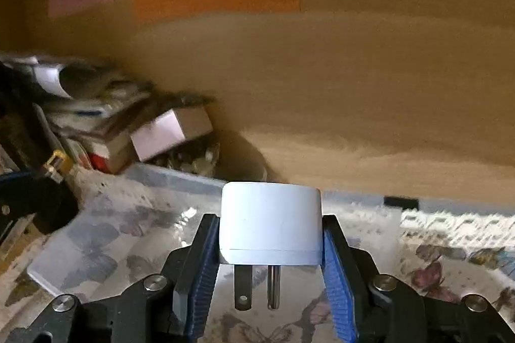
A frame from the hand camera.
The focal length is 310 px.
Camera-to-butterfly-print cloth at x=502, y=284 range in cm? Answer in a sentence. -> The camera is separated from the butterfly-print cloth at x=502, y=284 by 21 cm.
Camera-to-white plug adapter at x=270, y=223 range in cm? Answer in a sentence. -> The camera is separated from the white plug adapter at x=270, y=223 by 10 cm.
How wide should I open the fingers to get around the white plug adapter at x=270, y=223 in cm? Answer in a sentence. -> The physical width of the white plug adapter at x=270, y=223 comes out to 4 cm.
